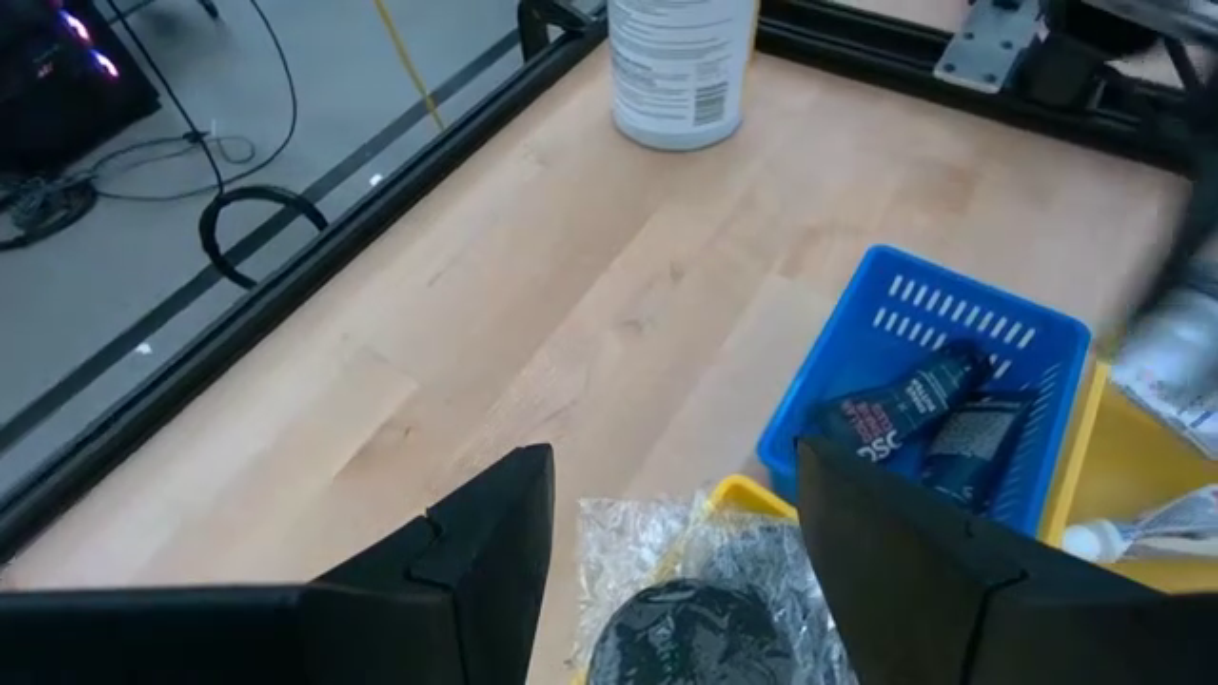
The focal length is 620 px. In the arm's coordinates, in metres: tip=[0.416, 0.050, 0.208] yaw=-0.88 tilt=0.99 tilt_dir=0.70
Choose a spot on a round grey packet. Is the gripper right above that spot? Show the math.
Round grey packet: at (695, 619)
Spot straight below the gripper: (646, 627)
Offset right in the picture: about 0.018 m
Offset up in the picture: about 0.002 m
Picture right, in the arm's axes = (cos(yaw), sin(yaw)) = (cos(-0.88), sin(-0.88)) = (0.637, -0.771)
Picture up, in the arm's axes = (-sin(yaw), cos(yaw)) = (0.771, 0.637)
Move = offset right * picture right + offset up * picture up = 0.018 * (0.637, -0.771) + 0.002 * (0.771, 0.637) = (0.013, -0.013) m
Target = tip + move = (0.416, 0.050) + (0.013, -0.013) = (0.429, 0.037) m
Distance to move = sqrt(0.013^2 + (-0.013)^2) = 0.018 m
Lined up (within 0.02 m)? 0.018 < 0.02, so yes
